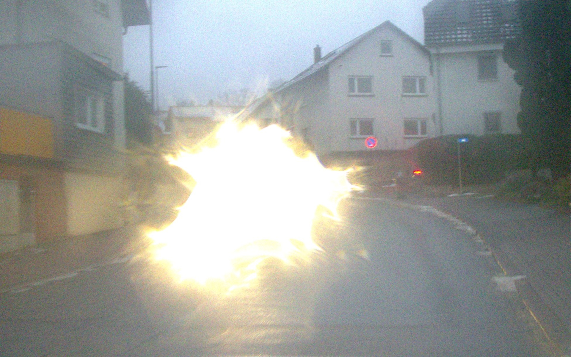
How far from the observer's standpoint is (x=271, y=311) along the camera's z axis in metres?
10.8

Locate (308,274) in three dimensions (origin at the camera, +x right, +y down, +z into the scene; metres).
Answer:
(0.35, 1.40, 14.48)

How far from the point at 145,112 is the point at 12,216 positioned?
2106 cm

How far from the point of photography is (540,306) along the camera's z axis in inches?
413

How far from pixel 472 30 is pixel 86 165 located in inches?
1094

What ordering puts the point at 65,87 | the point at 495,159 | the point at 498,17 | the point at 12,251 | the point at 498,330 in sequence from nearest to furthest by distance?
the point at 498,330 → the point at 12,251 → the point at 65,87 → the point at 495,159 → the point at 498,17

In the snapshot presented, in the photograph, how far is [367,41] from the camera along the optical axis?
2802 inches

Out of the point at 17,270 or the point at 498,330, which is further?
the point at 17,270

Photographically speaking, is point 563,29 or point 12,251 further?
point 563,29

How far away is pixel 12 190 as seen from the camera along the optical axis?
61.6 ft

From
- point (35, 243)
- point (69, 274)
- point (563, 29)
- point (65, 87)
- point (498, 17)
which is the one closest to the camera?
point (69, 274)

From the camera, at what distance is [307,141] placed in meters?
70.5

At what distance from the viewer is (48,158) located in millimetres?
22810

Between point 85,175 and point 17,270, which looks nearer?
point 17,270

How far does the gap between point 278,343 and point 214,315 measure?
1967 mm

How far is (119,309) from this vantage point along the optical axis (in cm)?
1121

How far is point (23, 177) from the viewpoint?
20.2 metres

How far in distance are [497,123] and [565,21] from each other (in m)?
22.1

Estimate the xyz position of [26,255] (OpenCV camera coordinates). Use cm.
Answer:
(-471, 146, 1869)

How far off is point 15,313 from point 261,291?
10.2ft

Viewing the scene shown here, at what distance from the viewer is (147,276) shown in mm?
14835

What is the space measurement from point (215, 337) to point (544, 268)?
19.6 ft

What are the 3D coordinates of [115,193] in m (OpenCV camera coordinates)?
(-4.27, 0.47, 25.92)
